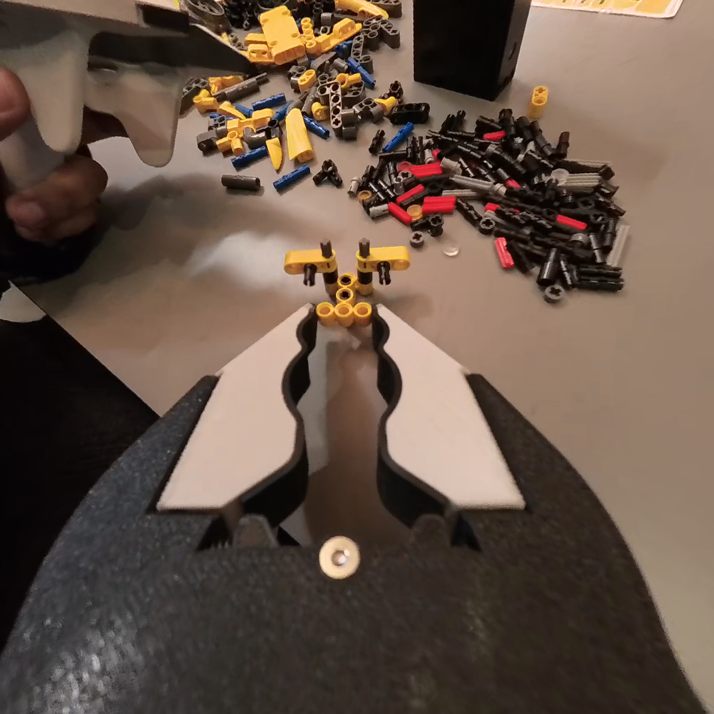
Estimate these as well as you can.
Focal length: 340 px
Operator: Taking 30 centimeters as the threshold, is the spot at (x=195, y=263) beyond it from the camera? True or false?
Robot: False
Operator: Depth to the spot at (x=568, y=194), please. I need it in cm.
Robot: 16.2 centimeters
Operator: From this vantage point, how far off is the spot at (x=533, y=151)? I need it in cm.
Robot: 17.0 centimeters
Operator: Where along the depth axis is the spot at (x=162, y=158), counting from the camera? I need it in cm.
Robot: 17.5 centimeters
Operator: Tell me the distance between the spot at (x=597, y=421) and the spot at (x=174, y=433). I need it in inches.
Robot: 5.6 inches
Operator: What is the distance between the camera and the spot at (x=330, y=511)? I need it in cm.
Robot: 13.6 centimeters
